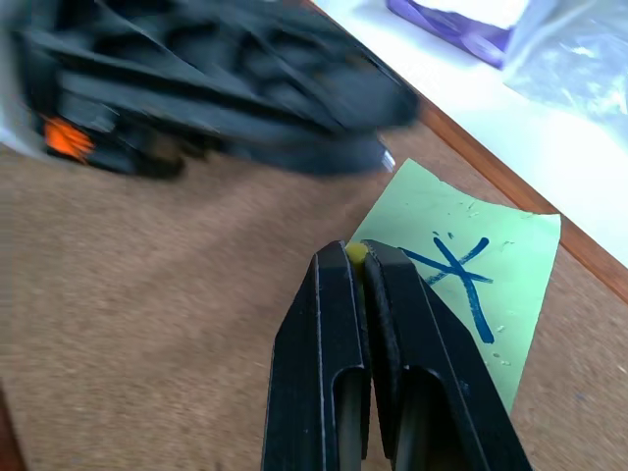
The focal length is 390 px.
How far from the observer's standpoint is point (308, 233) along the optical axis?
0.202 metres

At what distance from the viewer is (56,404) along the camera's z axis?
0.486 feet

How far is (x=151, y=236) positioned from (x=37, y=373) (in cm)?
7.3

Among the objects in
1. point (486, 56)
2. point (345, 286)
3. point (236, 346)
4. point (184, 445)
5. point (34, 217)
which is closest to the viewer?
point (345, 286)

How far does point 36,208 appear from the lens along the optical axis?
194mm

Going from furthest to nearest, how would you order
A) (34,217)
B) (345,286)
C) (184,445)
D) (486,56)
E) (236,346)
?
(486,56)
(34,217)
(236,346)
(184,445)
(345,286)

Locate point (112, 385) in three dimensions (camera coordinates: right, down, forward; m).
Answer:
(-0.079, 0.061, 0.154)

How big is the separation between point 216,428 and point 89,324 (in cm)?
7.1

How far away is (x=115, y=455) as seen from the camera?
0.142 metres

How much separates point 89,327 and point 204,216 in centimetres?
7.3

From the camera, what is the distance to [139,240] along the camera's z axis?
7.42 inches

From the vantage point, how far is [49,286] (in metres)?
0.173

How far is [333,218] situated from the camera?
0.208 m

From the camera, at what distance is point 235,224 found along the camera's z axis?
0.200m

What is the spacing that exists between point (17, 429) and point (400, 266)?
0.519 ft

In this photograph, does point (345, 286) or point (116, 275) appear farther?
point (116, 275)

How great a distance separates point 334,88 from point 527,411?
0.528 ft

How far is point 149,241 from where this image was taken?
18.9cm

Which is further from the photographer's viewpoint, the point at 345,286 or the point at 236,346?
the point at 236,346

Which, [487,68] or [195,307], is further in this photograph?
[487,68]

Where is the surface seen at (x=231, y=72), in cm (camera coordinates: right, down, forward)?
(-1.7, -3.6, 8.4)

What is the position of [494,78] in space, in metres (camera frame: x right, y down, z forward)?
(0.154, -0.131, 0.318)

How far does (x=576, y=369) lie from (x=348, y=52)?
7.05 inches
